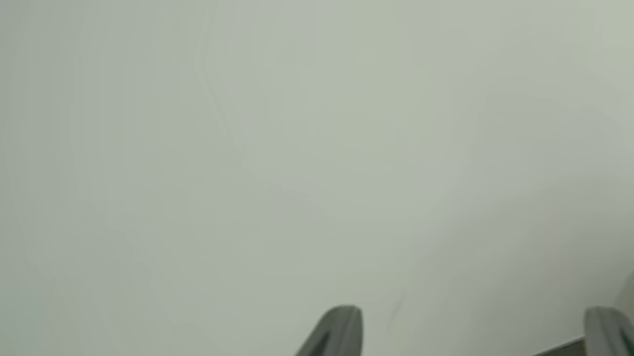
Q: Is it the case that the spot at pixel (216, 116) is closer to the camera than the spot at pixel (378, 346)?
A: Yes
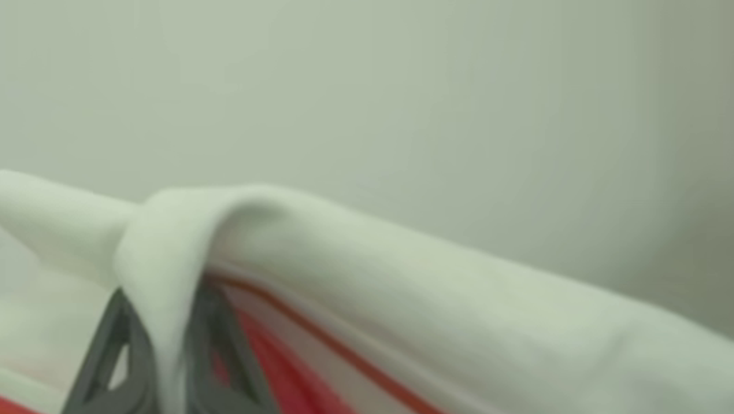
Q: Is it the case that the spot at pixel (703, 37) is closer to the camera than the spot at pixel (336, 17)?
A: No
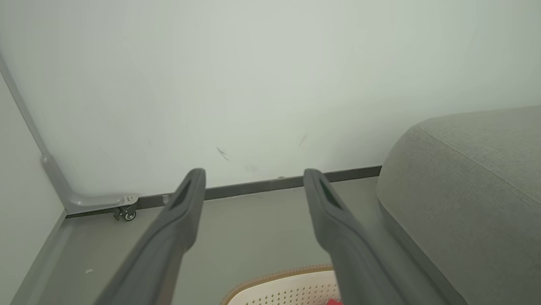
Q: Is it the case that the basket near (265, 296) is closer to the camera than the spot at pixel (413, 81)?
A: Yes
